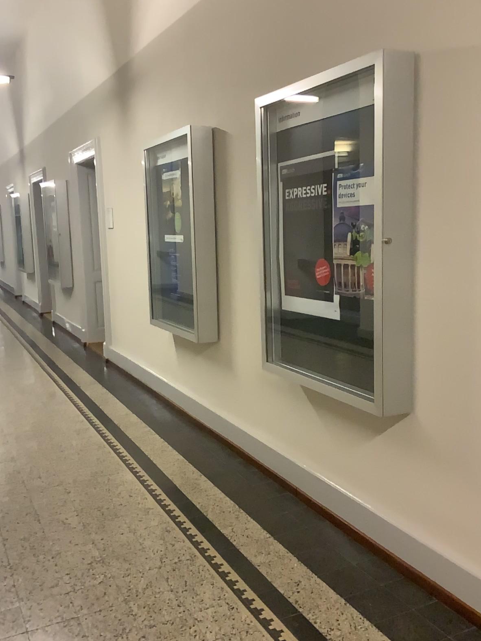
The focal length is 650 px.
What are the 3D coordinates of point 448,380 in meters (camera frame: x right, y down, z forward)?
(0.83, 0.24, 2.58)

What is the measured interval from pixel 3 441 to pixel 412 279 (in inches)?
132

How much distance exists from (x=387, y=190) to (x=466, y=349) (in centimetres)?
70

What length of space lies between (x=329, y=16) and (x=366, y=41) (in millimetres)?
333

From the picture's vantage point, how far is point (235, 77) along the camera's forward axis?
13.1 feet

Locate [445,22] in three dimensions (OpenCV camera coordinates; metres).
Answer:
(0.76, -1.10, 2.39)

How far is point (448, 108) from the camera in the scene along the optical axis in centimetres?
241

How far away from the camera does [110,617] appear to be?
2600 mm

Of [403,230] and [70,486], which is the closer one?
[403,230]

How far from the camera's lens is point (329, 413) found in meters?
3.39

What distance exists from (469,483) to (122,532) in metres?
1.75

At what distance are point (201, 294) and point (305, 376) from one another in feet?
4.83

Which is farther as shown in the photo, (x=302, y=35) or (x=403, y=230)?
(x=302, y=35)

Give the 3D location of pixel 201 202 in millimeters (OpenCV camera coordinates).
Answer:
(-273, -823, 4527)

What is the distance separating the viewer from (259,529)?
332cm

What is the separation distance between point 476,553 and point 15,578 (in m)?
1.96

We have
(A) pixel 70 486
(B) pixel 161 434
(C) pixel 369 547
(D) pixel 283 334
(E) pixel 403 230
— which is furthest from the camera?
(B) pixel 161 434

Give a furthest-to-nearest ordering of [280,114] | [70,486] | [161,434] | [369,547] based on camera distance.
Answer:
[161,434], [70,486], [280,114], [369,547]

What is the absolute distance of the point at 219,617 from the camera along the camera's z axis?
8.46ft

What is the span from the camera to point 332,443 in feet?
11.1

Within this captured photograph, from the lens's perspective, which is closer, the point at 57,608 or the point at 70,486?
the point at 57,608

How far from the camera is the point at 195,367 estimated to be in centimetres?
495

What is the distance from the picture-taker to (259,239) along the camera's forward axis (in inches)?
145
